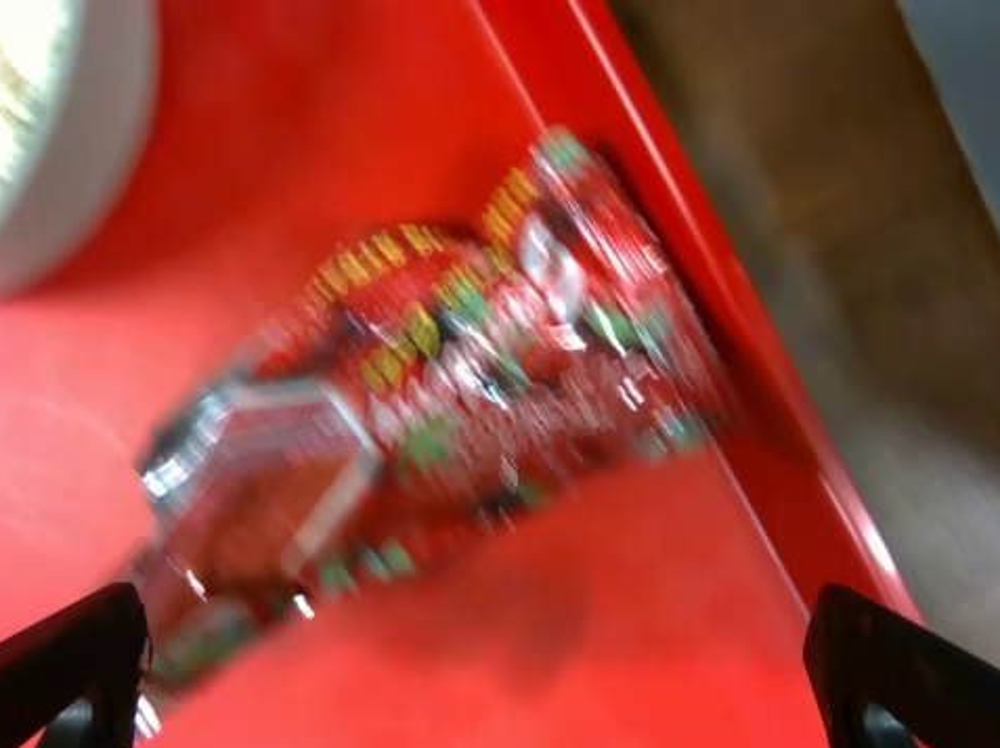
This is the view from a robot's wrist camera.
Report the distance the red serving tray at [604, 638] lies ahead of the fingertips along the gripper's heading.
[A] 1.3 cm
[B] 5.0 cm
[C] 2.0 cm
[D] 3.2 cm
D
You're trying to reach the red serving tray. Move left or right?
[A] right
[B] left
A
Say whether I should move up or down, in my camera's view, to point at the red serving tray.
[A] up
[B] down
B
